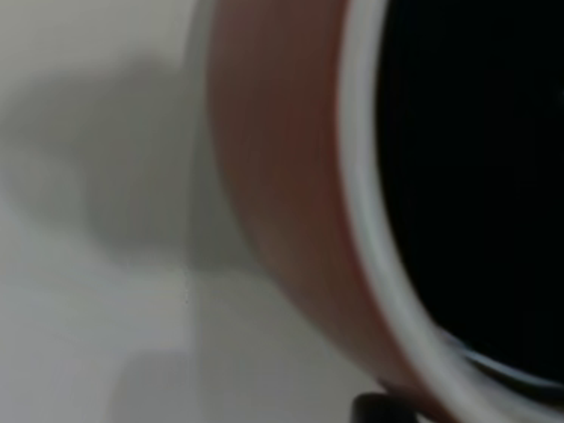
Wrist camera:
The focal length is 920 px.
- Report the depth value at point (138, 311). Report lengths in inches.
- 7.1 inches
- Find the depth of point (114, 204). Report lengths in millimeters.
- 176 millimeters
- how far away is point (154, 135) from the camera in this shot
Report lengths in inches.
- 6.9 inches
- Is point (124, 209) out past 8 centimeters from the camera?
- yep
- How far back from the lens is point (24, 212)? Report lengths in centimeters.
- 17.5 centimeters
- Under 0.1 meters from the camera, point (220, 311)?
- nope
